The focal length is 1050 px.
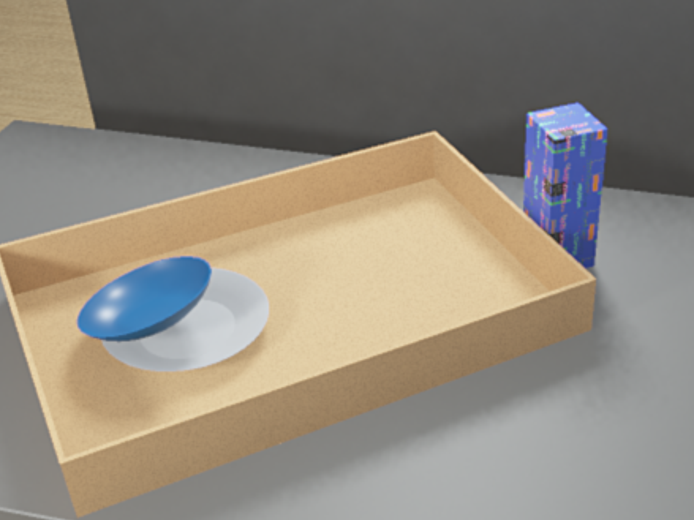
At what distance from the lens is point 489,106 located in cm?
171.6

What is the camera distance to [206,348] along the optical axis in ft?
4.041

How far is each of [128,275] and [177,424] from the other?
1.028 feet

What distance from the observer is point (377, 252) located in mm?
1375

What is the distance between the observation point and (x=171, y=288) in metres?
1.285

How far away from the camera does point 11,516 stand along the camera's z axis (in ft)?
3.496

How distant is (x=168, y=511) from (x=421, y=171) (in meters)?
0.654

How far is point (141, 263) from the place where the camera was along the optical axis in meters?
1.388

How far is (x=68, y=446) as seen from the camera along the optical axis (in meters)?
1.124

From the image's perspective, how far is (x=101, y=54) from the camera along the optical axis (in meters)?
1.899

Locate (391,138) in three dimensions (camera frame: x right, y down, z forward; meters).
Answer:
(0.077, -0.210, 1.811)

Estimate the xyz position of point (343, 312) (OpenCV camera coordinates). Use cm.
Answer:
(-0.3, 6.3, 127.6)

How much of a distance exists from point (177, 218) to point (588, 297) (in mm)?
541

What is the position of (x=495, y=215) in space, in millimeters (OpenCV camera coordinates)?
(195, -58, 1365)

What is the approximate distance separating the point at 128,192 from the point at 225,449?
0.576 meters

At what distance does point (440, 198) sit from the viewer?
1.473 meters
